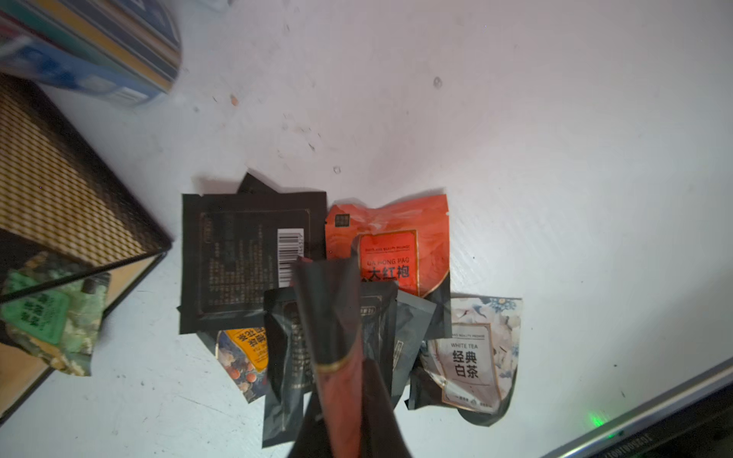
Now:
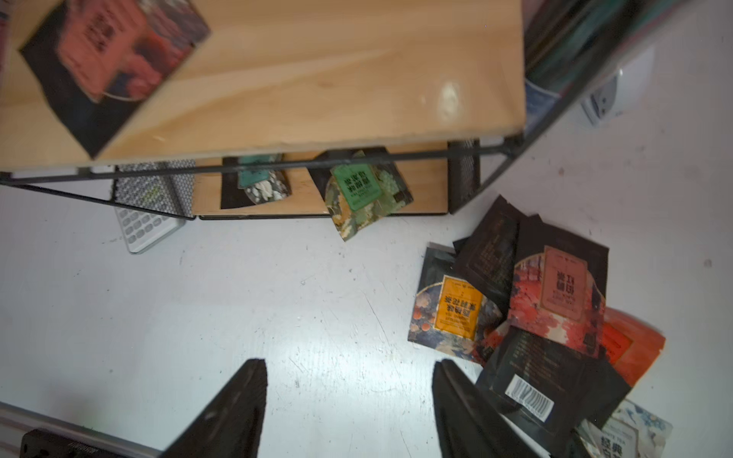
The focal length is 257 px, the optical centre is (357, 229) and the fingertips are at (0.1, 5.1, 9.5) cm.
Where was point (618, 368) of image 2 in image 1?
[423, 268]
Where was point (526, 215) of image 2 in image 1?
[238, 186]
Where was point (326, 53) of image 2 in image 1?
out of view
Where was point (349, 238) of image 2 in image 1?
[88, 370]
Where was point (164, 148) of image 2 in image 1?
out of view
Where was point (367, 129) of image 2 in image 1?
out of view
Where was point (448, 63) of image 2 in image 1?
out of view
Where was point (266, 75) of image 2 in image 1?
out of view
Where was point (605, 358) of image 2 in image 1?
[393, 289]
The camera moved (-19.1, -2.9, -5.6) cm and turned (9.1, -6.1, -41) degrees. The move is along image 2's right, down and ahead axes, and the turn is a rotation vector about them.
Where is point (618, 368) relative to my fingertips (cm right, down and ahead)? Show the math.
Same point in image 1: (423, 268)
Lens distortion: small
Corrected for the turn = (423, 268) rotated by (-9.1, 6.1, 41) degrees = (394, 356)
Disparity in x = 394 − 618 = -224 px
Pixels from centre = 394 − 357 = 37 px
Depth = (focal length × move right − pixels from centre × move ahead) / disparity = (257 × (-19.1) − 37 × (-5.6)) / (-224) = (-4908.7 − (-207.2)) / (-224) = -4701.5 / (-224) = 21.0 cm
Right of the camera ≈ 21.5 cm
Down from the camera ≈ 10.7 cm
From the fingertips = (right, down, depth) − fingertips = (21.5, 10.7, 21.0) − (0.1, 5.1, 9.5) = (21.4, 5.6, 11.5) cm
Is that point where the fingertips would close? no
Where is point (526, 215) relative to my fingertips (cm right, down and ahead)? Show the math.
Same point in image 1: (238, 186)
Lens distortion: small
Corrected for the turn = (238, 186) rotated by (-9.1, 6.1, 41) degrees = (310, 171)
Disparity in x = 310 − 526 = -216 px
Pixels from centre = 310 − 357 = -47 px
Depth = (focal length × move right − pixels from centre × move ahead) / disparity = (257 × (-19.1) − (-47) × (-5.6)) / (-216) = (-4908.7 − 263.2) / (-216) = -5171.9 / (-216) = 23.9 cm
Right of the camera = (x − centre x) × depth / focal length = (526 − 357) × 23.9 / 257 = 15.7 cm
Down from the camera = (y − centre y) × depth / focal length = (215 − 229) × 23.9 / 257 = -1.3 cm
From the fingertips = (right, down, depth) − fingertips = (15.7, -1.3, 23.9) − (0.1, 5.1, 9.5) = (15.6, -6.4, 14.4) cm
Is that point where the fingertips would close? no
